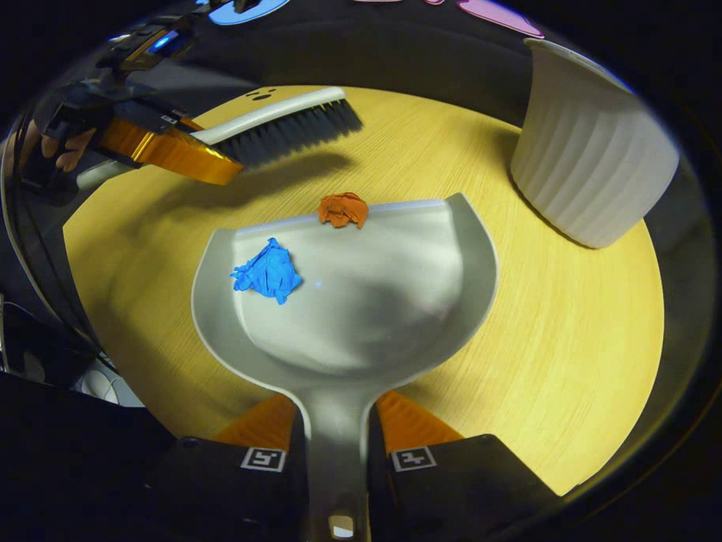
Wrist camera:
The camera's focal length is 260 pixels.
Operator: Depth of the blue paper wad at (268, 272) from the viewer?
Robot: About 16.7 centimeters from the camera.
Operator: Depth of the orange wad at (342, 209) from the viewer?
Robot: About 17.7 centimeters from the camera.
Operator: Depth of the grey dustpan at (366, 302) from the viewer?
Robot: About 15.7 centimeters from the camera.
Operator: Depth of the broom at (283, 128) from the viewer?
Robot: About 17.8 centimeters from the camera.
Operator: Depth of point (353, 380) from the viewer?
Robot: About 12.3 centimeters from the camera.
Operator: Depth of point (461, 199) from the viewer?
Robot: About 15.7 centimeters from the camera.
